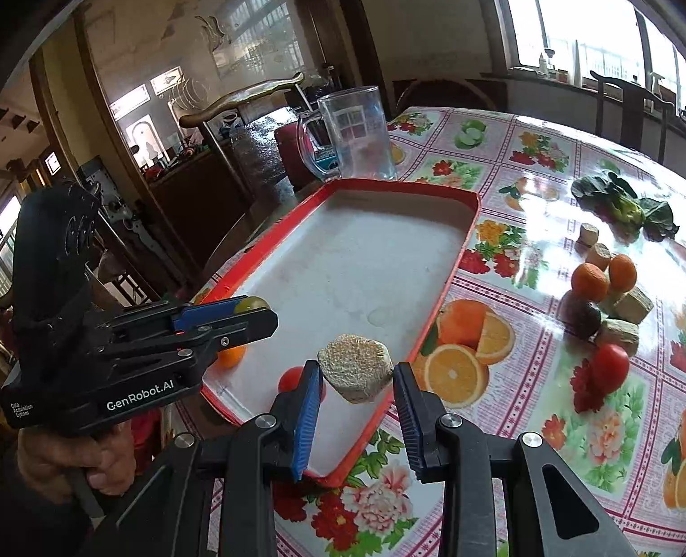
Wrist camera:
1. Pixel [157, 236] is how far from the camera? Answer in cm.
Approximately 104.0 cm.
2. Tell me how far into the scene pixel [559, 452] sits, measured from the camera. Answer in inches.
Depth: 4.1 in.
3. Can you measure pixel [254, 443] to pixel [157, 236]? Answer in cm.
roughly 129.8 cm
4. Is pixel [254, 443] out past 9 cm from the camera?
no
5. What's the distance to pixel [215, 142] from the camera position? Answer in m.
0.628 m from the camera.
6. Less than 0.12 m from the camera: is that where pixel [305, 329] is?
no
